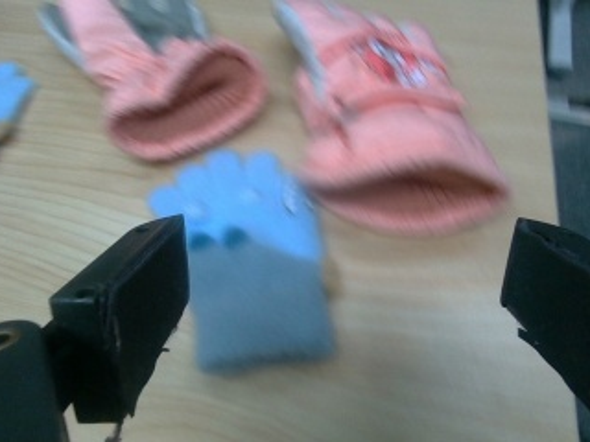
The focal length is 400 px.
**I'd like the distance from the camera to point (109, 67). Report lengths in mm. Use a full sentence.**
From where the picture was taken, point (109, 67) is about 255 mm away.

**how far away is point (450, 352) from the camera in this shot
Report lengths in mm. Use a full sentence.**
The range from the camera to point (450, 352) is 167 mm.

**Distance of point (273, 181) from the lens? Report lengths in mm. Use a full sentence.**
The depth at point (273, 181) is 223 mm.

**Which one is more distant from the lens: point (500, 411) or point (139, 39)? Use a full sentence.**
From the camera's viewpoint, the farther of point (500, 411) and point (139, 39) is point (139, 39).

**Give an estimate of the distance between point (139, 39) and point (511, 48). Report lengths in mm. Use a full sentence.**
Going straight from point (139, 39) to point (511, 48) covers 269 mm.

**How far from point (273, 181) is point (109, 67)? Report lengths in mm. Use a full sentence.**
From point (109, 67) to point (273, 181) it is 134 mm.

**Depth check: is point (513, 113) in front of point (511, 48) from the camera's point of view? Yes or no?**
Yes

